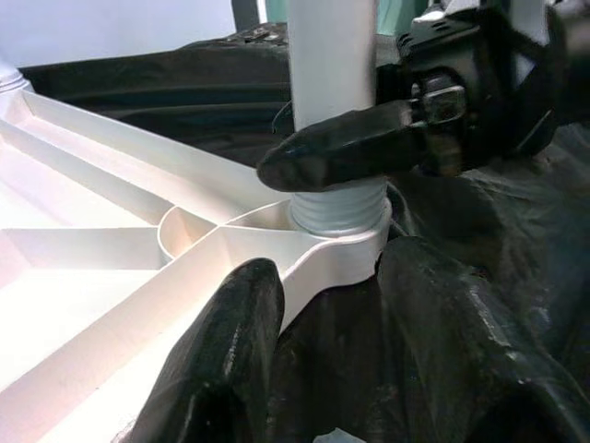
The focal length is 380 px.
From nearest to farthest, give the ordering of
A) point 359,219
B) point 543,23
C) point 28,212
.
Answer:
point 543,23 → point 359,219 → point 28,212

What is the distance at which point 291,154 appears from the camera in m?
0.15

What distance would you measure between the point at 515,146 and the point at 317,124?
0.243ft

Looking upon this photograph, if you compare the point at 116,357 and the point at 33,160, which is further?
the point at 33,160

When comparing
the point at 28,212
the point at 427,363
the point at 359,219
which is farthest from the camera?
the point at 28,212

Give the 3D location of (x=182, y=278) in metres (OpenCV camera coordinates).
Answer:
(-0.050, 0.024, 0.160)

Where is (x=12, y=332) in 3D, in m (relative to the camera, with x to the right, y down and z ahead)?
(-0.131, 0.050, 0.171)

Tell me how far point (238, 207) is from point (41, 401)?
13.6 centimetres

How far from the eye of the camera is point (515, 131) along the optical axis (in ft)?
0.44

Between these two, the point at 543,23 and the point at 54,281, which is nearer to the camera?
the point at 543,23

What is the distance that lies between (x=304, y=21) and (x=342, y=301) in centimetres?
11.8

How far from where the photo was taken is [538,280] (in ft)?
0.57

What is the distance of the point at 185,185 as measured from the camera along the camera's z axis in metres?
0.26

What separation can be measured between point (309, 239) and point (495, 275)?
0.297ft

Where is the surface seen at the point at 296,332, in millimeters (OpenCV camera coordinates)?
(-2, 48, 164)

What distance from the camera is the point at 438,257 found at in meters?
0.08

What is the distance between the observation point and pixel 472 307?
0.06 m

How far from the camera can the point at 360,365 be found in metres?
0.15

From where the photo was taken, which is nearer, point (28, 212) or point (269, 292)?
point (269, 292)

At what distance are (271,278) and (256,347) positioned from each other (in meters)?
0.02

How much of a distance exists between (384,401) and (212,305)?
94 millimetres

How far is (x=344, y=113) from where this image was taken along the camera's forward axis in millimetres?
146

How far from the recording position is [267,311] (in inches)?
3.11
